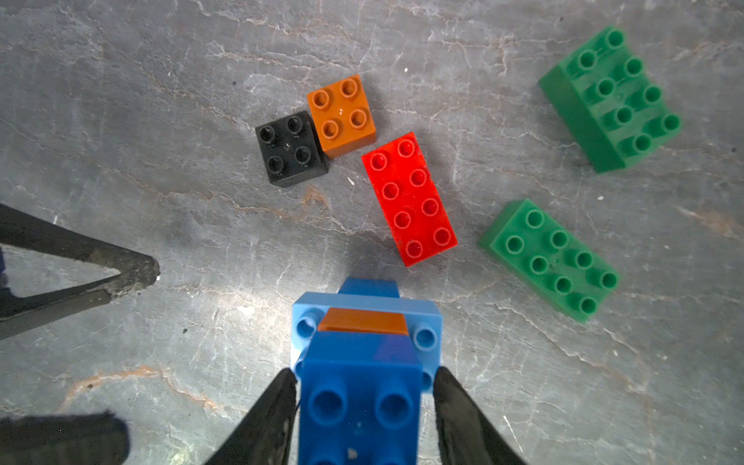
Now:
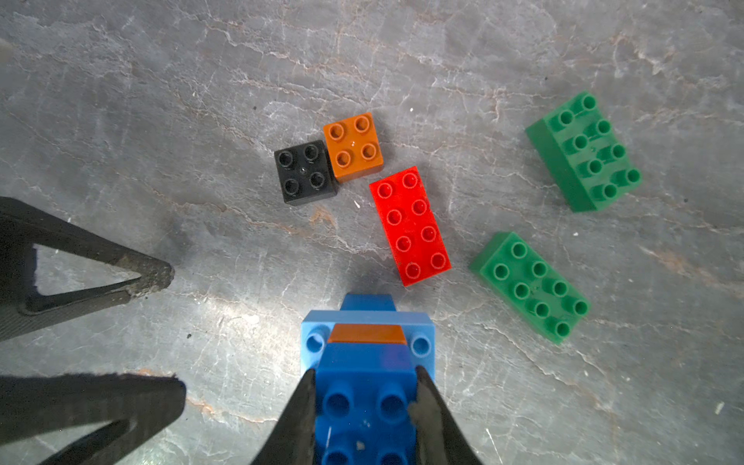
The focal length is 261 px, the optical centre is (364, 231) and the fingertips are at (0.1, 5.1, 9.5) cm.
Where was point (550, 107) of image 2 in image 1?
[567, 52]
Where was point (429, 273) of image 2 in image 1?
[433, 251]
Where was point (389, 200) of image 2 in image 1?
[383, 172]
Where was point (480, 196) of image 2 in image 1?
[488, 162]
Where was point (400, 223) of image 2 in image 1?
[397, 197]
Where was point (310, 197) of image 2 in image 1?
[298, 176]
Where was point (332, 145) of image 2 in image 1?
[317, 115]
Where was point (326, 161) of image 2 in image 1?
[312, 134]
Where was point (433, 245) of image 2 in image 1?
[435, 220]
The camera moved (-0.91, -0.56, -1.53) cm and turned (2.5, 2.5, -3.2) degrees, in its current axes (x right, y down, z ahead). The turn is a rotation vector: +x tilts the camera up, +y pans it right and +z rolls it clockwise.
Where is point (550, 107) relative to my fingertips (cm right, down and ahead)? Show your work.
Match in image 1: (567, 52)
Lens distortion: small, but non-square pixels can throw off triangulation
Depth ≈ 17.9 cm
Right of the camera ≈ 12.8 cm
Down from the camera ≈ -8.0 cm
Offset = (right, down, depth) − fingertips = (12.8, -8.0, 17.9) − (0.1, 5.1, 9.5) = (12.7, -13.1, 8.4) cm
Is that point where the fingertips would close? no
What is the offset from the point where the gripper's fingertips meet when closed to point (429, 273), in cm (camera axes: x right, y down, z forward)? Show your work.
Match in image 1: (433, 251)
Lens distortion: small
With the camera's turn undone = (433, 251) rotated by (-2.5, -2.5, 3.2) degrees = (420, 266)
Disparity in x = 420 − 429 = -9 px, too small to triangulate
Depth ≈ 16.1 cm
Right of the camera ≈ 4.0 cm
Down from the camera ≈ 2.4 cm
Offset = (right, down, depth) − fingertips = (4.0, 2.4, 16.1) − (0.1, 5.1, 9.5) = (3.9, -2.7, 6.6) cm
Is that point where the fingertips would close? no
